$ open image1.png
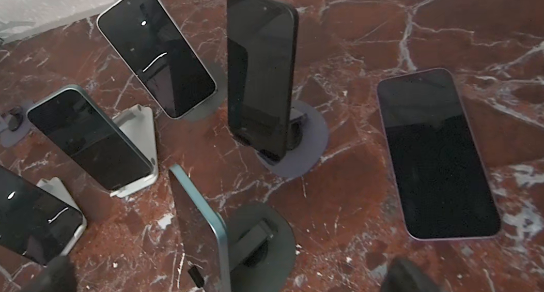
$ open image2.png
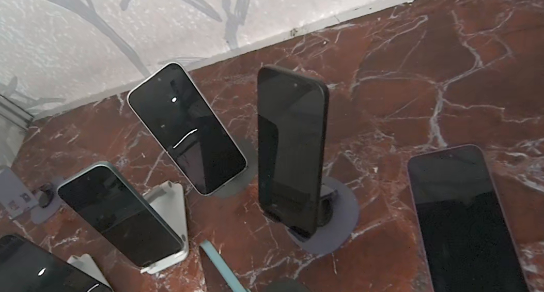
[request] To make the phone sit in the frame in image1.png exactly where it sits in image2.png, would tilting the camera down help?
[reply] No
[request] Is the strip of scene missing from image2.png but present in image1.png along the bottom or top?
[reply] Bottom
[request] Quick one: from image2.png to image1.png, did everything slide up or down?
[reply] Up
